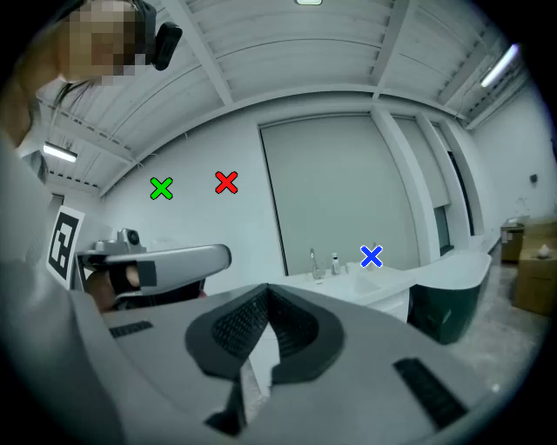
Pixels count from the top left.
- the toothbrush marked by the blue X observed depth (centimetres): 83
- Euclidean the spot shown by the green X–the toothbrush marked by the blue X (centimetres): 231
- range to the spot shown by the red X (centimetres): 118
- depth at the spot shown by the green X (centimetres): 130
